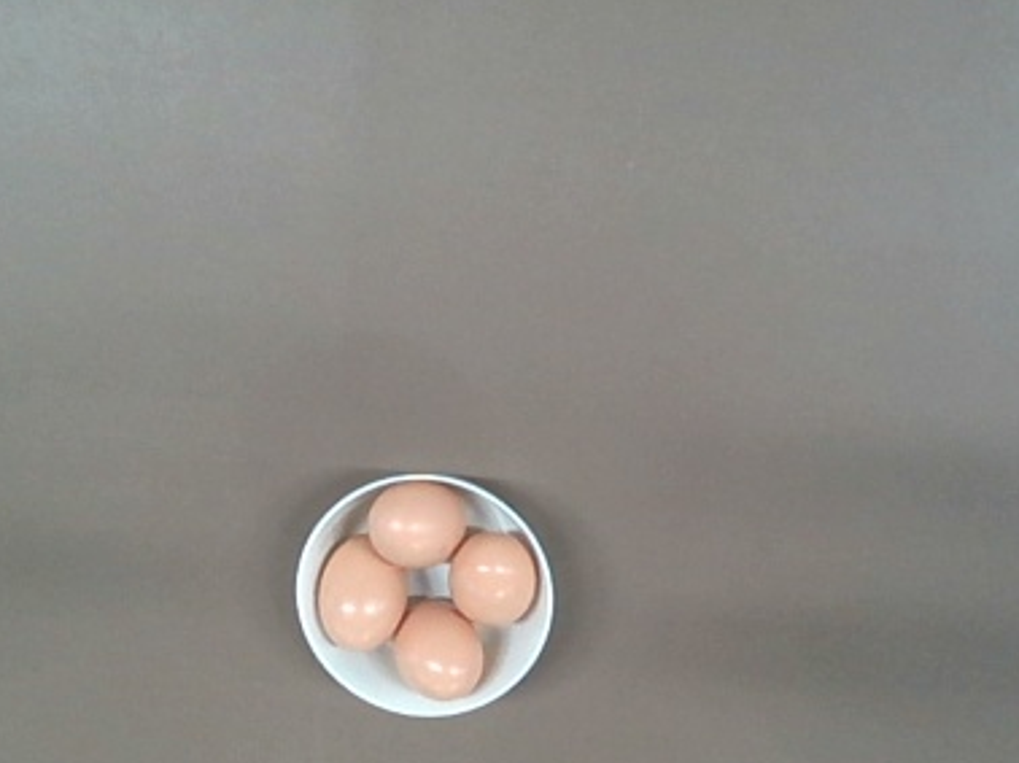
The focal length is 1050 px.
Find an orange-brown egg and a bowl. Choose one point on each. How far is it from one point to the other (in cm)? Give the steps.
Orange-brown egg: at (416, 521), depth ≈ 46.6 cm
Bowl: at (367, 675), depth ≈ 50.2 cm
Gap across the image ≈ 8.0 cm
Depth gap = 50.2 − 46.6 = 3.6 cm
Total distance = √(gap across the image² + depth gap²) = √(8.0² + 3.6²) = 8.8 cm
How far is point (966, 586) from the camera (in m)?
0.516
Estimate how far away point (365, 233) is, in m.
0.487
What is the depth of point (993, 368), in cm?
48.8
